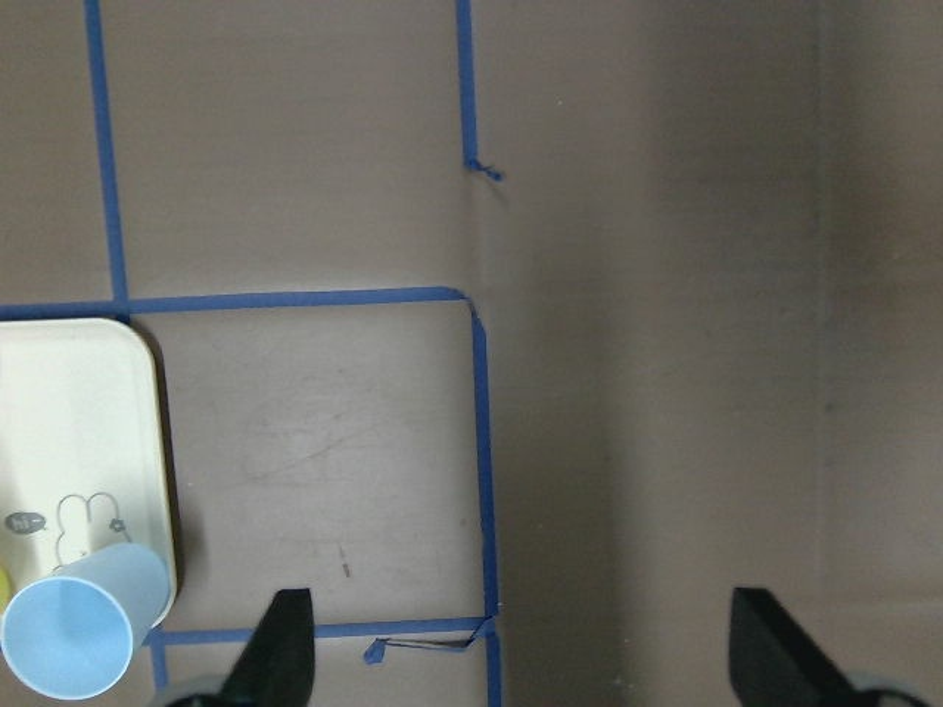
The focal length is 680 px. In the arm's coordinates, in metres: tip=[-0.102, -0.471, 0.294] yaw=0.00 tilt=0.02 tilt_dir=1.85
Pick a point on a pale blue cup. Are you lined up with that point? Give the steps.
Pale blue cup: at (77, 625)
Spot straight below the gripper: (499, 397)
Gap right in the picture ≈ -0.260 m
Gap up in the picture ≈ -0.124 m
Picture right, in the arm's axes = (cos(yaw), sin(yaw)) = (cos(0.00), sin(0.00)) = (1.000, 0.000)
Picture up, in the arm's axes = (-sin(yaw), cos(yaw)) = (0.000, 1.000)
Move = gap right × picture right + gap up × picture up = -0.260 × (1.000, 0.000) + (-0.124) × (0.000, 1.000) = (-0.260, -0.124) m
Goal = tip + move = (-0.102, -0.471) + (-0.260, -0.124) = (-0.362, -0.595) m
Distance to move = √((-0.260)² + (-0.124)²) = 0.288 m
Lined up (within 0.02 m)? 0.288 ≥ 0.02, so no
